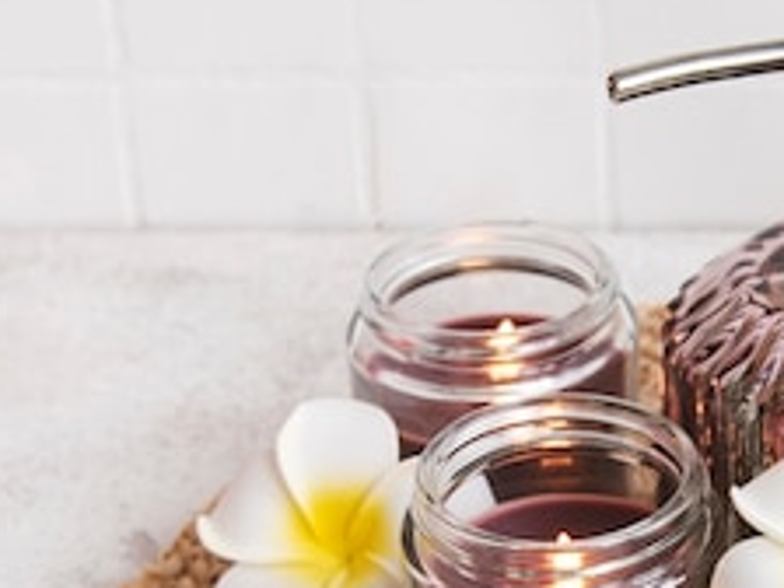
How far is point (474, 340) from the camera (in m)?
0.973
